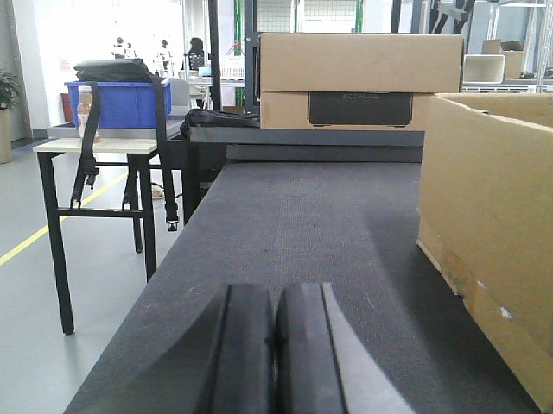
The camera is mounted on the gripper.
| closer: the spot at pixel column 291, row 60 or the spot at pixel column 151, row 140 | the spot at pixel column 291, row 60 |
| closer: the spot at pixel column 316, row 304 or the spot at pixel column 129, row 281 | the spot at pixel column 316, row 304 |
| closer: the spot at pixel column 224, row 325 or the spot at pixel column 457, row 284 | the spot at pixel column 224, row 325 |
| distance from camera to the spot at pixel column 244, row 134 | 103.8 cm |
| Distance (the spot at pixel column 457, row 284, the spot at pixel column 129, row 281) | 188.6 cm |
